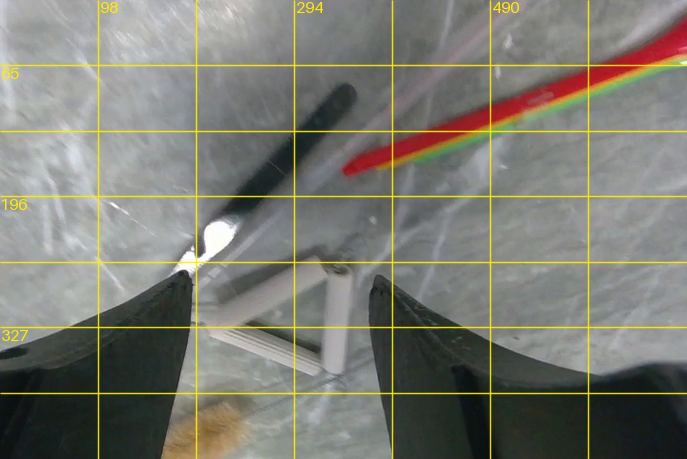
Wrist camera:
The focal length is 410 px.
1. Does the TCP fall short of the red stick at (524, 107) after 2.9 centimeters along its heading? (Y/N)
Y
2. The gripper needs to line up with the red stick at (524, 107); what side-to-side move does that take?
right by 8.2 centimeters
